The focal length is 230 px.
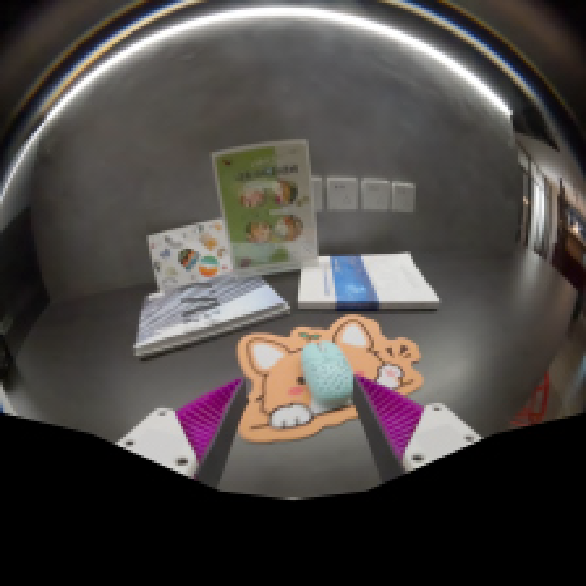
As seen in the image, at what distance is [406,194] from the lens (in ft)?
1.949

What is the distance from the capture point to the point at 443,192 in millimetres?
599

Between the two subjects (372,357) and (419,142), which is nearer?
(372,357)

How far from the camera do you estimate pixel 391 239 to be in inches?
25.97

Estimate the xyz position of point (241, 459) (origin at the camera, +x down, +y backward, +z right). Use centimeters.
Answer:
(18.2, -19.5, -5.6)

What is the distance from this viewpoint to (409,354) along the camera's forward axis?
12.42 inches

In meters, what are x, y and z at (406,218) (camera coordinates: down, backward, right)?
(-0.233, -0.633, 0.357)

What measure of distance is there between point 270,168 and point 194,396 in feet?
1.506

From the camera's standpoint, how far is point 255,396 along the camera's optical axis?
271 millimetres

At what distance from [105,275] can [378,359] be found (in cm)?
79.3

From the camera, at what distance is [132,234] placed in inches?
20.49

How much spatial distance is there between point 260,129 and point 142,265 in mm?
503

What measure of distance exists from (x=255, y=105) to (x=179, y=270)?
18.62 inches

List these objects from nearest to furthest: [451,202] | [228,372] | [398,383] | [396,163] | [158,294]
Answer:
[398,383] → [228,372] → [158,294] → [396,163] → [451,202]

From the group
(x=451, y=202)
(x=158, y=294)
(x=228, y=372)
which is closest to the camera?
(x=228, y=372)

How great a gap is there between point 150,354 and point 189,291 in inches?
8.12

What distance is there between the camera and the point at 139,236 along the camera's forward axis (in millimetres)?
530

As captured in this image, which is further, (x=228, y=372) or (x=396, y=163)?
(x=396, y=163)

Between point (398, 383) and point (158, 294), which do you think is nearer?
point (398, 383)

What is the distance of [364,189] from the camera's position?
22.62 inches

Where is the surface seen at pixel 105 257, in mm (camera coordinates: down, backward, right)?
(-109, -529, -592)

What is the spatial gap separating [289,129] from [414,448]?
0.624 metres

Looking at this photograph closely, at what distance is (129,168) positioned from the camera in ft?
1.402
